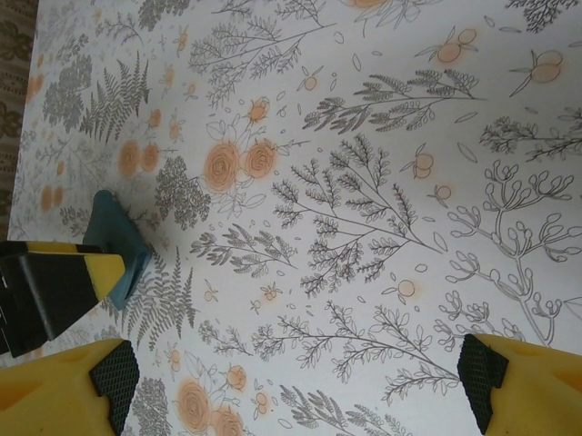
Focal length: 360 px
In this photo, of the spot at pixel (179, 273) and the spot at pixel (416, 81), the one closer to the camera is the spot at pixel (416, 81).
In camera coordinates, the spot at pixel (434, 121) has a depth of 19 centimeters.
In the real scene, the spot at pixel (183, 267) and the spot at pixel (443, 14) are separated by 26 centimeters, point to point.
